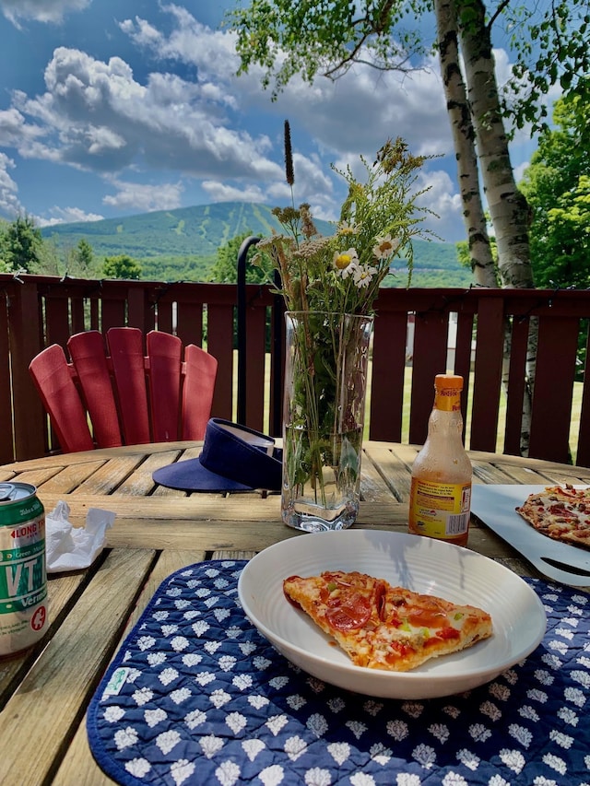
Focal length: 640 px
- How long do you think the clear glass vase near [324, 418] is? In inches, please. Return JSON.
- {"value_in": 8.5}
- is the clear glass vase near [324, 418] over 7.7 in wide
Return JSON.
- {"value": false}
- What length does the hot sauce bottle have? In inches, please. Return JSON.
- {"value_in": 6.1}
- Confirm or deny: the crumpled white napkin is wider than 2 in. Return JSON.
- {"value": true}
